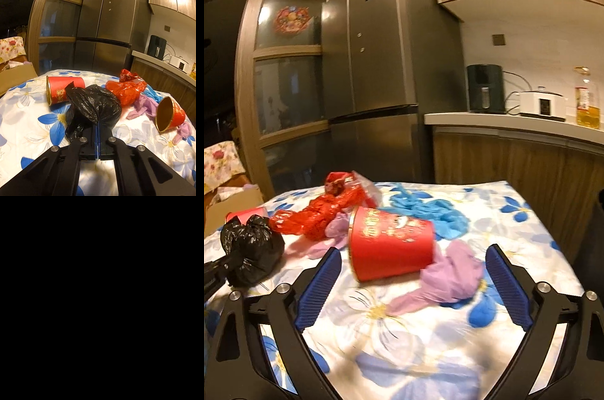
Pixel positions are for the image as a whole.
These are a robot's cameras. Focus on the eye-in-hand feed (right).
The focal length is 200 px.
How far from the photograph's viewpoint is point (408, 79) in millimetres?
708

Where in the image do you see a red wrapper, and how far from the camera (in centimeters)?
(340, 182), 32.1 centimeters

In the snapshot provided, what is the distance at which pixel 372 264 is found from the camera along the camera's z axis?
179 mm

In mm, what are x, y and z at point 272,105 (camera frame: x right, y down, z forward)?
(-846, -591, 910)

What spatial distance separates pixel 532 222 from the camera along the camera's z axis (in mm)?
290

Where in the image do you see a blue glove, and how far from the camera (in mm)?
[432,211], 300 mm

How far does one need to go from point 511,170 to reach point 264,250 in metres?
0.820

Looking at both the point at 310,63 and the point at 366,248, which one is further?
the point at 310,63

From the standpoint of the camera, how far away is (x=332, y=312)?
0.165 metres

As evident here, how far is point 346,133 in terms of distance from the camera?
107.8 cm

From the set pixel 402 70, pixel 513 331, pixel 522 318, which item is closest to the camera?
pixel 522 318

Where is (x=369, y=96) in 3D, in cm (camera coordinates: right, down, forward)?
(-17.3, -50.6, 84.4)

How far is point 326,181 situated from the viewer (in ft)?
1.088

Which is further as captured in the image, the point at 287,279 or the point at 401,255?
the point at 287,279

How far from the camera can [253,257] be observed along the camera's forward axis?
17.9 centimetres

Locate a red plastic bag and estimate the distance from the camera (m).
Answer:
(314, 217), 0.255 m

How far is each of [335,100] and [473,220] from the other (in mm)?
1106

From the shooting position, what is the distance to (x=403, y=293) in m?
0.183

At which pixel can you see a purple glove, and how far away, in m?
(451,277), 0.162 m

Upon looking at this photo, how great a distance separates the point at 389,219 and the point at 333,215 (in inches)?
4.49

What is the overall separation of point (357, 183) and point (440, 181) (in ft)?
2.322
